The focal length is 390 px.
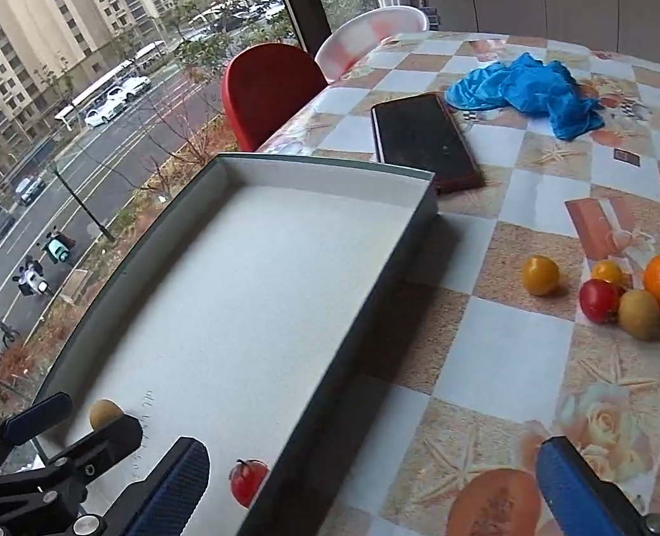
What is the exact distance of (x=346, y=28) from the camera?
3.867 ft

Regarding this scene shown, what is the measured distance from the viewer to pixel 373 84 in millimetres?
449

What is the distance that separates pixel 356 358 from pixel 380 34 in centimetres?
134.5

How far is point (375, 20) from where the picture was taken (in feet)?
3.80

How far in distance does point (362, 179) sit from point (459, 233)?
8.2cm

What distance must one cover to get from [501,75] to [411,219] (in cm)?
26.0

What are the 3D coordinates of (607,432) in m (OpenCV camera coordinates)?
(0.132, 0.074, 0.139)

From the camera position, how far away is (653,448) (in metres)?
0.12

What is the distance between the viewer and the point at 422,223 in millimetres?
243

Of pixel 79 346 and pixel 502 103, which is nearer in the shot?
pixel 79 346

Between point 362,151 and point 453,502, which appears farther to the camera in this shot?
point 362,151

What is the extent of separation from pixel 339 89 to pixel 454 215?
284 millimetres

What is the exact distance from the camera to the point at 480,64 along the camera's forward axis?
43.5 centimetres

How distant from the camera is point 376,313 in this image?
21.1 centimetres

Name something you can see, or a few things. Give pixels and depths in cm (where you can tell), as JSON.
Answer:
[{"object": "kiwi-like fruit", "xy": [638, 314], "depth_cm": 15.3}, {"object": "flat black phone", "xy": [422, 141], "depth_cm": 32.1}, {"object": "small glossy red tomato", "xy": [248, 481]}, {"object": "worktop", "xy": [508, 354], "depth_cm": 18.5}]

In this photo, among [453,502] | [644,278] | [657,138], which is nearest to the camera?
[453,502]

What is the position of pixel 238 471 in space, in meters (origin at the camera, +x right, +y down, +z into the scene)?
(-0.047, 0.097, 0.167)

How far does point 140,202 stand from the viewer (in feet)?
8.65
